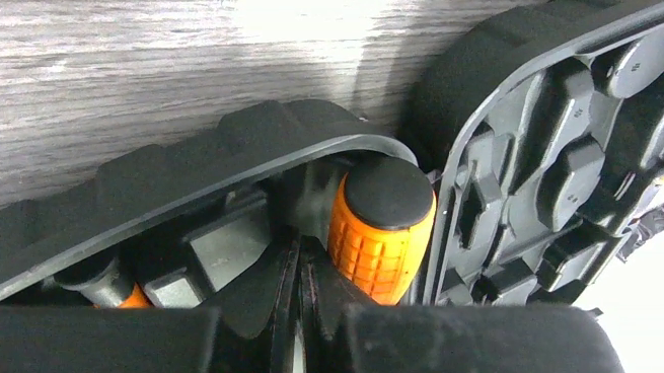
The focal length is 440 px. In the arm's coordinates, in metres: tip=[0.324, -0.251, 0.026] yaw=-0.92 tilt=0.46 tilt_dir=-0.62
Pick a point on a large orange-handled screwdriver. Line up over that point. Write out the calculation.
Large orange-handled screwdriver: pixel (382, 219)
Where the gripper would land: (277, 212)
Offset right in the picture: about 0.009 m
Offset up in the picture: about 0.037 m
Picture right, in the arm's axes = (cos(yaw), sin(yaw)) = (cos(-0.92), sin(-0.92)) = (0.606, -0.796)
Picture up, in the arm's axes = (-sin(yaw), cos(yaw)) = (0.796, 0.606)
Move = offset right * picture right + offset up * picture up = 0.009 * (0.606, -0.796) + 0.037 * (0.796, 0.606) = (0.035, 0.015) m
New position = tip + move = (0.324, -0.251) + (0.035, 0.015) = (0.359, -0.236) m
Distance to move = sqrt(0.035^2 + 0.015^2) = 0.038 m
Lined up before the move (within 0.02 m)? 0.038 >= 0.02, so no
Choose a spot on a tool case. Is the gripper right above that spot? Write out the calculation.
Tool case: pixel (567, 100)
Where the gripper would land: (277, 212)
Offset right in the picture: about 0.106 m
Offset up in the picture: about 0.031 m
Picture right, in the arm's axes = (cos(yaw), sin(yaw)) = (cos(-0.92), sin(-0.92)) = (0.606, -0.796)
Picture up, in the arm's axes = (-sin(yaw), cos(yaw)) = (0.796, 0.606)
Move = offset right * picture right + offset up * picture up = 0.106 * (0.606, -0.796) + 0.031 * (0.796, 0.606) = (0.089, -0.066) m
New position = tip + move = (0.324, -0.251) + (0.089, -0.066) = (0.413, -0.317) m
Distance to move = sqrt(0.089^2 + (-0.066)^2) = 0.111 m
Lined up (within 0.02 m)? 0.111 >= 0.02, so no
